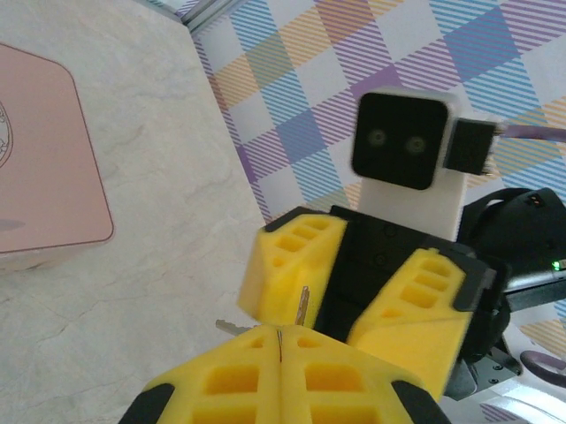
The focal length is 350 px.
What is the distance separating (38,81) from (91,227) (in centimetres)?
13.4

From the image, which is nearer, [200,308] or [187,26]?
[200,308]

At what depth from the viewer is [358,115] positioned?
16.9 centimetres

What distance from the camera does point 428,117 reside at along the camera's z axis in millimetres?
152

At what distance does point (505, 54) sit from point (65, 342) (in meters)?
0.737

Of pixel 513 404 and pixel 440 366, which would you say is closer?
pixel 440 366

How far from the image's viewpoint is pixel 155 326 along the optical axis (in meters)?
0.411

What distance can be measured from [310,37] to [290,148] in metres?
0.225

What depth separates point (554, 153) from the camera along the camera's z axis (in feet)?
1.851

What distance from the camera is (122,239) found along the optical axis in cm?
41.4

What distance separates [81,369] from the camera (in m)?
0.325

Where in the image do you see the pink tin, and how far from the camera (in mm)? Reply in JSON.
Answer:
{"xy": [40, 159], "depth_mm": 272}

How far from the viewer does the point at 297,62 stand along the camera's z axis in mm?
714

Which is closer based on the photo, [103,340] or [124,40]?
[103,340]

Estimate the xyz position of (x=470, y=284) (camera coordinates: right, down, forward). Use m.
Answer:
(0.067, 0.025, 0.121)

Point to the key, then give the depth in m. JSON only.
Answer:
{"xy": [302, 307], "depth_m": 0.138}

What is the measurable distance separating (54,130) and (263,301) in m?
0.277

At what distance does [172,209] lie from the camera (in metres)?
0.505

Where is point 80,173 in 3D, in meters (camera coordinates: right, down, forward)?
(-0.171, -0.034, 0.298)
